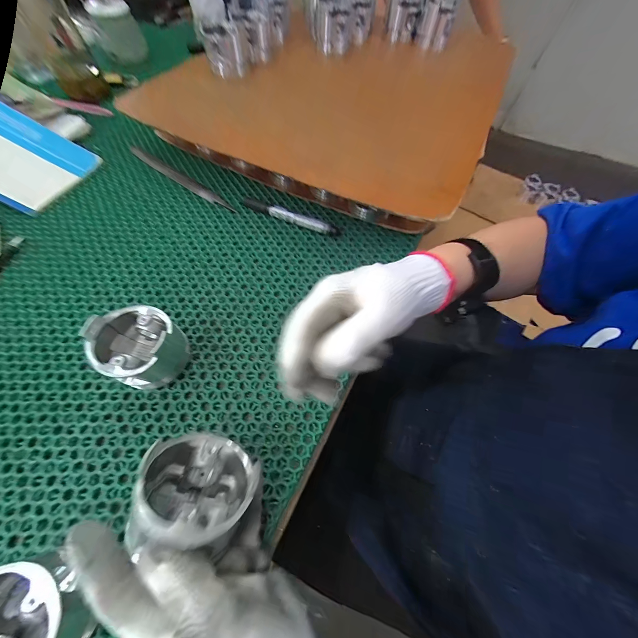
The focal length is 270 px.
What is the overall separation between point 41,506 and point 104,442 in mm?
59

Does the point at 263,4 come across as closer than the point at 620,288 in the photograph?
No

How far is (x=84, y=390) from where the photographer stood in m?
0.27

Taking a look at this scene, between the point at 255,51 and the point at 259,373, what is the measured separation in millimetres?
564

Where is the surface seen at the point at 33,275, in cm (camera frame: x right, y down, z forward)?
(-34.7, -5.3, 32.7)

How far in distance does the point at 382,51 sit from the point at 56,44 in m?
0.60

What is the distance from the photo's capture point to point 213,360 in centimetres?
29.0

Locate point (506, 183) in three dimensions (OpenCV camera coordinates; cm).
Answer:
(82.9, -59.8, 118.6)

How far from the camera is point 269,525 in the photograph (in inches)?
8.78

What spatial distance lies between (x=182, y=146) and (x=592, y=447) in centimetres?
65.0

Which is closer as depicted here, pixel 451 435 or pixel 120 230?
pixel 451 435

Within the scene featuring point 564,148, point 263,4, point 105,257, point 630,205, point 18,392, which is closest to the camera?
point 630,205

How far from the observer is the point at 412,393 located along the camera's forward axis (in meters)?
0.36

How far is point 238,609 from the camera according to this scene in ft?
0.47

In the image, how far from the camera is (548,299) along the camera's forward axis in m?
0.29

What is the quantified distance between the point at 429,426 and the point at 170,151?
57.4cm

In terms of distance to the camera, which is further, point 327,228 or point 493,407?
point 327,228

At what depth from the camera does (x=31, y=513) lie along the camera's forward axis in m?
0.22

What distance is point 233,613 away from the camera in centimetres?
13.8

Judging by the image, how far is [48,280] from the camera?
32.5 centimetres

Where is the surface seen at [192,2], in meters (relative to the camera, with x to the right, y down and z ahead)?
(-0.261, -0.655, 0.557)

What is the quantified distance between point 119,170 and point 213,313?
12.41 inches

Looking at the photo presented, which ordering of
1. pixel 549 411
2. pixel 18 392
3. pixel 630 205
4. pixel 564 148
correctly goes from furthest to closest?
pixel 564 148 → pixel 18 392 → pixel 630 205 → pixel 549 411
